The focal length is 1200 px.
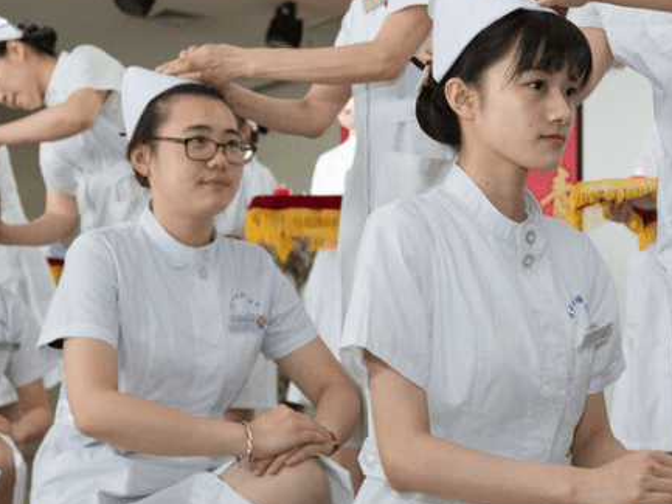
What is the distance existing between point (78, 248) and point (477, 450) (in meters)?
0.82

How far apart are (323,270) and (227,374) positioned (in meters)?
1.67

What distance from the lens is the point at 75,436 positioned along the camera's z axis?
192 centimetres

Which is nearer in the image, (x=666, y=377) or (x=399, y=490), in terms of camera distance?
(x=399, y=490)

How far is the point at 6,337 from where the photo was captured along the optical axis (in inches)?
117

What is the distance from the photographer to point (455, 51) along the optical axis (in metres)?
1.41

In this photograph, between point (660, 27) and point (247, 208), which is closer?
point (660, 27)

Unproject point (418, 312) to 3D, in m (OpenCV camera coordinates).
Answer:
(0.09, 0.07, 1.30)

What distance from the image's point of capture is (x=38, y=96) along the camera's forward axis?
3396mm

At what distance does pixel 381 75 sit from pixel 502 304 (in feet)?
2.89

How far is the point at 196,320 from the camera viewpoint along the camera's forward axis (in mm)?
1949

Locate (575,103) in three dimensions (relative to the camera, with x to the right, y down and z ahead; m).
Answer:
(0.29, -0.18, 1.42)

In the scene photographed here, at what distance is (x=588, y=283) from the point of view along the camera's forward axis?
1450 mm

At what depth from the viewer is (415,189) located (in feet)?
7.25

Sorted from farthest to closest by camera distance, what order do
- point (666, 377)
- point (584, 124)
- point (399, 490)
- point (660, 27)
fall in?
point (584, 124), point (666, 377), point (660, 27), point (399, 490)

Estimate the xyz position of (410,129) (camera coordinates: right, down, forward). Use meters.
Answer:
(0.14, -0.23, 2.25)

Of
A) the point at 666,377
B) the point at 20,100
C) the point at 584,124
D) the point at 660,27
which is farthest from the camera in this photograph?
the point at 584,124

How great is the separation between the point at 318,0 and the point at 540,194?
7.48 ft

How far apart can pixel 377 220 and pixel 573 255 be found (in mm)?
267

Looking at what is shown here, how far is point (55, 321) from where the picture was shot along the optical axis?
5.96 feet

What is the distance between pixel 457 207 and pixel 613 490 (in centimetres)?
38

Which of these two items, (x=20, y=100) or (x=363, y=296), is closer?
(x=363, y=296)

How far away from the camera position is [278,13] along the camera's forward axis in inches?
305
